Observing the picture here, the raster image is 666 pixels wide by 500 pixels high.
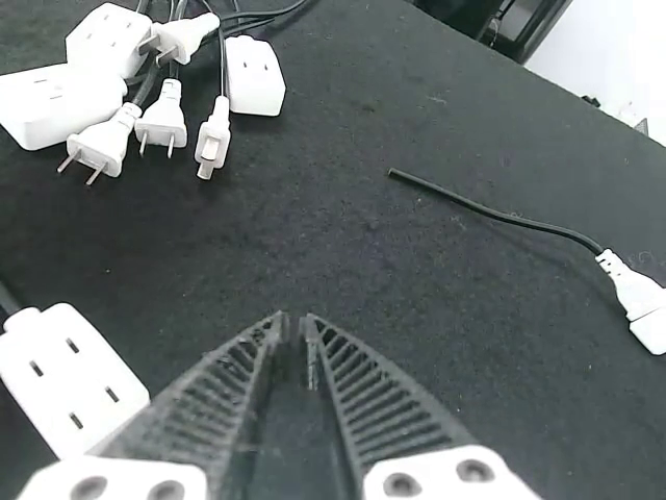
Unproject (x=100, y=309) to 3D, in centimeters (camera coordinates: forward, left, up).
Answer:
(19.3, 9.2, -2.7)

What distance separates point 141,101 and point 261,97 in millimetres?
65

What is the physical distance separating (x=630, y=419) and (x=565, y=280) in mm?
79

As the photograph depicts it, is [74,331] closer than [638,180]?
Yes

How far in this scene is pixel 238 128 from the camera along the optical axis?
0.27m

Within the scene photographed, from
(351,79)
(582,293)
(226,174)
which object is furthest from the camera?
(351,79)

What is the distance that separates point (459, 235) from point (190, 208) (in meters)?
0.15

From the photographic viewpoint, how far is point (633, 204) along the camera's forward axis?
33.7 centimetres

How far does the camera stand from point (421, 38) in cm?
37.5

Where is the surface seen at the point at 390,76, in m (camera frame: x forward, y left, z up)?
(0.336, -0.045, 0.118)

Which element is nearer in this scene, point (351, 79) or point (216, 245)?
point (216, 245)

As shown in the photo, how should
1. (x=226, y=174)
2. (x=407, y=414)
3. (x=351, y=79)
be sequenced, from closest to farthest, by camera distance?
(x=407, y=414)
(x=226, y=174)
(x=351, y=79)

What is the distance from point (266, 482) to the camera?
178 millimetres

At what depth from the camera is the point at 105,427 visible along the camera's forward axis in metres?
0.16

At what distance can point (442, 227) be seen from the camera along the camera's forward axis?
0.27 metres

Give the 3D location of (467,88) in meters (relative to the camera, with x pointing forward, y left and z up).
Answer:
(0.355, -0.105, 0.117)

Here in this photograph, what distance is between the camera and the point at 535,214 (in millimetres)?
301

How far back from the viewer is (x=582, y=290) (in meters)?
0.28

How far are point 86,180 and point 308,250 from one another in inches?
4.32

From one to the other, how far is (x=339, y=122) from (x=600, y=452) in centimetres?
22.4

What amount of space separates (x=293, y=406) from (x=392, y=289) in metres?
0.08

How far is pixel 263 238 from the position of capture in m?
0.23
